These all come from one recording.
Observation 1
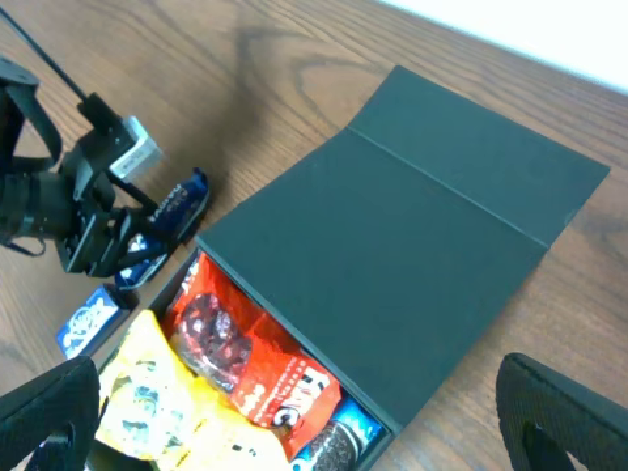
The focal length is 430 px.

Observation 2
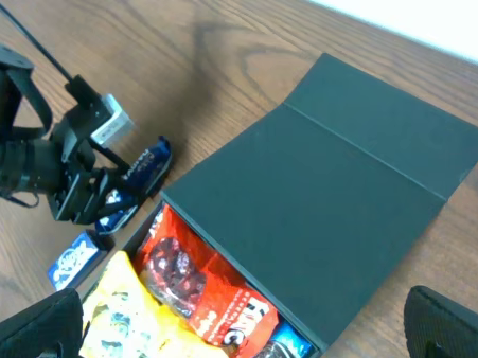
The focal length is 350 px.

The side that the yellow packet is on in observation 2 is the left.
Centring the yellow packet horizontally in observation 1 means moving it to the right.
